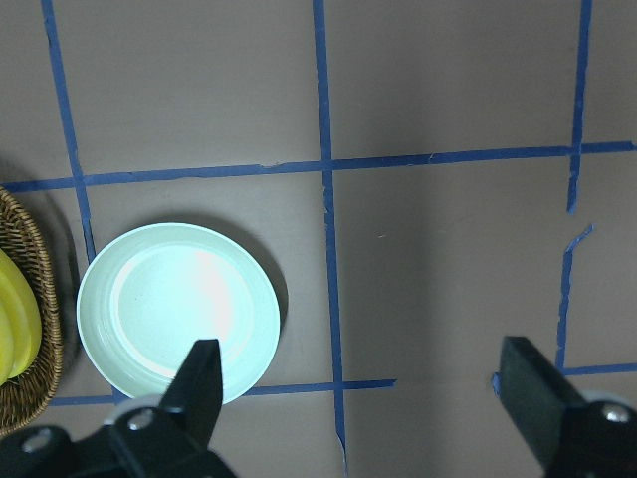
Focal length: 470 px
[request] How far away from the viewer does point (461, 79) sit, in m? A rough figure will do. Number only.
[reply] 0.43
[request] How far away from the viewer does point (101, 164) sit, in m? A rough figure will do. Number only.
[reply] 0.44
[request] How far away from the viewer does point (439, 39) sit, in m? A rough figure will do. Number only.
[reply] 0.42
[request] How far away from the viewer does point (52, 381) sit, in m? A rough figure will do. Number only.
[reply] 0.45
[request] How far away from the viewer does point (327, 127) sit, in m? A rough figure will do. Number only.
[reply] 0.43
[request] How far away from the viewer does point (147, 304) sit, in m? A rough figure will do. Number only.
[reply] 0.47
